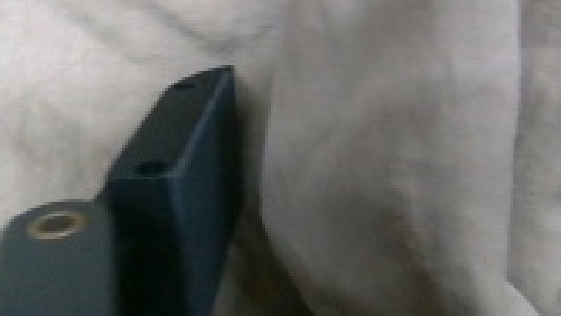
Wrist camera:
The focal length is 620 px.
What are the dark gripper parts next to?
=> They are next to a pale, wrinkled cloth.
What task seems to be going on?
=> Possibly handling or folding cloth.
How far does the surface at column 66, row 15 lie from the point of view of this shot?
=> 119 mm
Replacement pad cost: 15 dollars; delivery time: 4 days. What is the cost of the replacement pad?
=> The replacement pad costs 15 dollars.
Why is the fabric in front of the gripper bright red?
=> The fabric is not bright red; it is a pale greyish beige.
